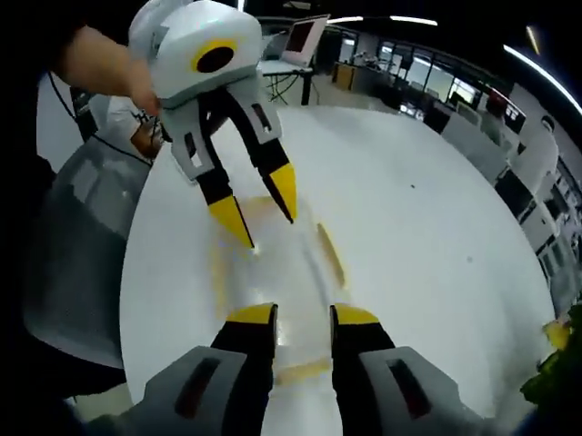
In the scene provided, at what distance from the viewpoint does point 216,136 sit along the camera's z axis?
1.472ft

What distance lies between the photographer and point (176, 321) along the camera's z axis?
0.595 ft

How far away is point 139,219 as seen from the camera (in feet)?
0.877

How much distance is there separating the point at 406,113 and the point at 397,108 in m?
0.247

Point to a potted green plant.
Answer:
[556, 376]

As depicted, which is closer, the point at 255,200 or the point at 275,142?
the point at 275,142

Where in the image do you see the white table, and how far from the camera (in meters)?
(426, 227), 0.305 meters

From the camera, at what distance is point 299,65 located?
0.548 metres

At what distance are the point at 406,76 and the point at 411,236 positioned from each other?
5.247m

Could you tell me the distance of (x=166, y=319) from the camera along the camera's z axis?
7.07 inches

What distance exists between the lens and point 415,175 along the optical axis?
412 mm

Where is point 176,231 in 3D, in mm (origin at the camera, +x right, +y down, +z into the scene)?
(-189, 14, 261)

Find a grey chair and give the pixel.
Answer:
[83,236]

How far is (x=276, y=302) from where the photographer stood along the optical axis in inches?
8.40

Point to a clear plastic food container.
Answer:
[283, 272]

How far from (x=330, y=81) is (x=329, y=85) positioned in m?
0.555

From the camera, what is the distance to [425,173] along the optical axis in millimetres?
427

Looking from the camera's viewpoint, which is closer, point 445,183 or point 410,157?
point 445,183

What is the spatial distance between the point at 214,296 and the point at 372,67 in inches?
218.11

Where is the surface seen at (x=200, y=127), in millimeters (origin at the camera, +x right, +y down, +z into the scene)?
(-70, -68, 115)

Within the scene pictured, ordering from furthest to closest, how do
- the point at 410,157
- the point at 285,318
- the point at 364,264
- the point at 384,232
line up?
the point at 410,157 → the point at 384,232 → the point at 364,264 → the point at 285,318
